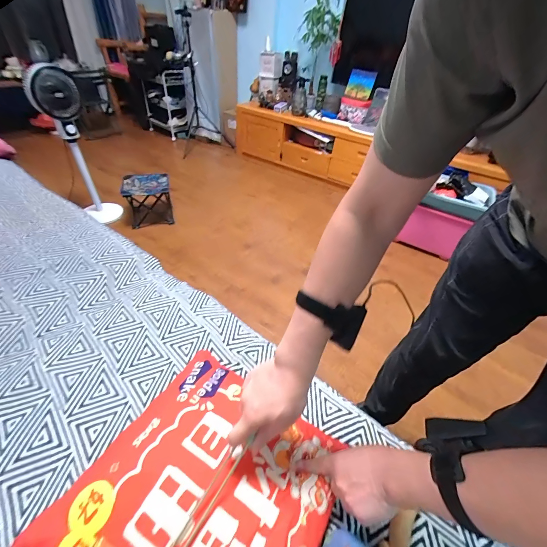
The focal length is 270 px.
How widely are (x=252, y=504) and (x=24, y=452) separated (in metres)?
0.423

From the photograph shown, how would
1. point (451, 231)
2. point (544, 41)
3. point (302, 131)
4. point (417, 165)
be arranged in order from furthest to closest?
point (302, 131) → point (451, 231) → point (417, 165) → point (544, 41)

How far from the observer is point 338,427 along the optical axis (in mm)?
560

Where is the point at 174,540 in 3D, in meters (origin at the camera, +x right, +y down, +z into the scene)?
(-0.121, 0.326, 0.334)

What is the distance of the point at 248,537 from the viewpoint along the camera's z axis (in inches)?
13.75

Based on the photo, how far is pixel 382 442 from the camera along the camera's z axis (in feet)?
1.791

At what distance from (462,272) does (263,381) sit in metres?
0.428

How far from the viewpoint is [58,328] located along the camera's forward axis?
721 millimetres

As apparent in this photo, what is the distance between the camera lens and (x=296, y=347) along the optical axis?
362mm

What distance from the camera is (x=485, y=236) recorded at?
1.596 feet

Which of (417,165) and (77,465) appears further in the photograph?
(77,465)

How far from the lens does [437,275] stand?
5.207ft

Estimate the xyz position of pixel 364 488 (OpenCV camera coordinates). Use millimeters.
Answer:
(126, 297, 379)

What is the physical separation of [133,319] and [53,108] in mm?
1250

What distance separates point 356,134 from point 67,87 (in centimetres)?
184.3

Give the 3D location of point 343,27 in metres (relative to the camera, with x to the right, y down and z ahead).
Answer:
(0.530, -1.875, 2.082)

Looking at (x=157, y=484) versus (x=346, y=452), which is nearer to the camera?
(x=157, y=484)

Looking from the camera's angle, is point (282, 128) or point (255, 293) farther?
point (282, 128)

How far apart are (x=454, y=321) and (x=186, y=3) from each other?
2.585 m

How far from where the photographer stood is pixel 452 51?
0.199 meters

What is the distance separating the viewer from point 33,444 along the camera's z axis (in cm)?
49.3

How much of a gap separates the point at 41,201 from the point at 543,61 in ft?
4.801

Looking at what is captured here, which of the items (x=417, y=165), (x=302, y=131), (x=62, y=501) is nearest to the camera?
(x=417, y=165)
